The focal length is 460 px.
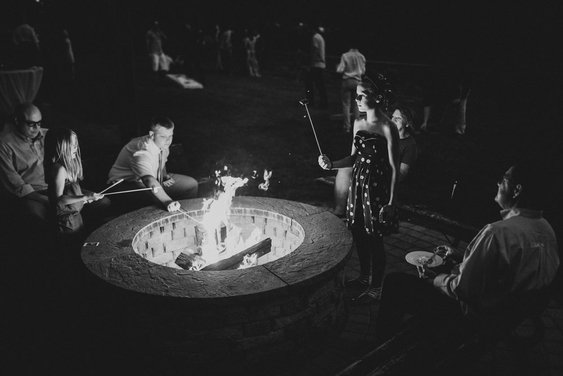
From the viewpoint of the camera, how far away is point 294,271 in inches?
143

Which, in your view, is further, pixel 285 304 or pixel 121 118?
pixel 121 118

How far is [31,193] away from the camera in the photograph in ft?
17.0

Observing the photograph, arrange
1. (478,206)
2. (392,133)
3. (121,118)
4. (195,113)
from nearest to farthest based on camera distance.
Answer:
(392,133), (478,206), (121,118), (195,113)

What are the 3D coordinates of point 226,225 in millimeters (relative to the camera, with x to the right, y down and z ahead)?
(-595, 402, 4902)

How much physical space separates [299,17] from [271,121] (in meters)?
22.6

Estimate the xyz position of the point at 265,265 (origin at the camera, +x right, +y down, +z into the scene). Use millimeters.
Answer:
(-132, 638, 3764)

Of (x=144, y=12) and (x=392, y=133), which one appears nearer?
(x=392, y=133)

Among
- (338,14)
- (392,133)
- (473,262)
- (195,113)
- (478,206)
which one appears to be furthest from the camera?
(338,14)

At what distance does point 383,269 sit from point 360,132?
1.36 m

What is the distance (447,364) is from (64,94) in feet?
44.1

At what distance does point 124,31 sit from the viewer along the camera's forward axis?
7004 mm

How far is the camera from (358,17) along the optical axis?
27.4 m

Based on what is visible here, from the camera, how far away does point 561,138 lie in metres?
12.0

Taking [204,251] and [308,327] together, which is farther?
[204,251]

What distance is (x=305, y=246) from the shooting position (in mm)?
4141

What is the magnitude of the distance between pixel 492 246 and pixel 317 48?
1170cm

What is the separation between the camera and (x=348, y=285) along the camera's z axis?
187 inches

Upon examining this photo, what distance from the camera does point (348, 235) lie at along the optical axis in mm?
4309

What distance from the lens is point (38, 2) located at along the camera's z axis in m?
23.0

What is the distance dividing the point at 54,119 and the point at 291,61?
619 inches

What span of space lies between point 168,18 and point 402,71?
20.1 meters

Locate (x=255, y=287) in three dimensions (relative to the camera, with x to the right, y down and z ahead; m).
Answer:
(-0.19, 0.73, 3.38)
